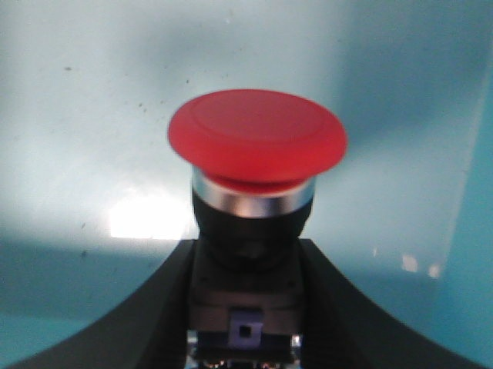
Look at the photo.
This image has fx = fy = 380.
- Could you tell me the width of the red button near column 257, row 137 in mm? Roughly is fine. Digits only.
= 42
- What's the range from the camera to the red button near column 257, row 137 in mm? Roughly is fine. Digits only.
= 80
